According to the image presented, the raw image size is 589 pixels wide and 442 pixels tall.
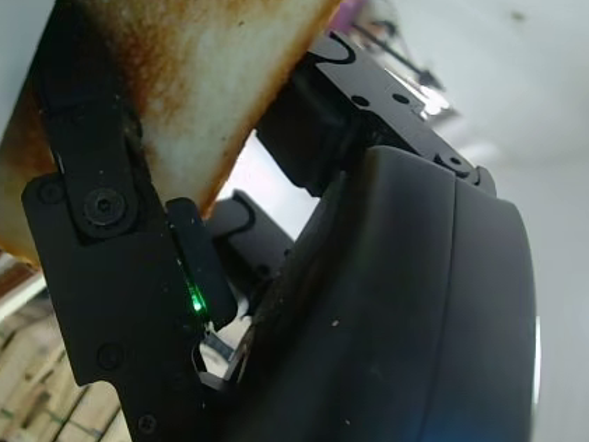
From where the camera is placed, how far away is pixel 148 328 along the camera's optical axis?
68 millimetres

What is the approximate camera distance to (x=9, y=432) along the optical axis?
221.1cm

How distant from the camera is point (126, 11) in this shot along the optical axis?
0.092 meters

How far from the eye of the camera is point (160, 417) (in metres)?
0.065

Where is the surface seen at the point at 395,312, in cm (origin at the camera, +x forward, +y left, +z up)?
(6.1, -1.4, -1.3)

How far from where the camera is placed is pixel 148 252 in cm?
7.1

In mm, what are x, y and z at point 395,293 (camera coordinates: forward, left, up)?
(62, -14, -10)

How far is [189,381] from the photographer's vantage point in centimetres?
6.8

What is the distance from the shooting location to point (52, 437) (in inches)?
92.72

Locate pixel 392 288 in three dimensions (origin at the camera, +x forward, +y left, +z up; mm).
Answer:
(62, -14, -10)

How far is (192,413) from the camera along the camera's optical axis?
0.066 meters

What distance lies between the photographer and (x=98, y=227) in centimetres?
6.9
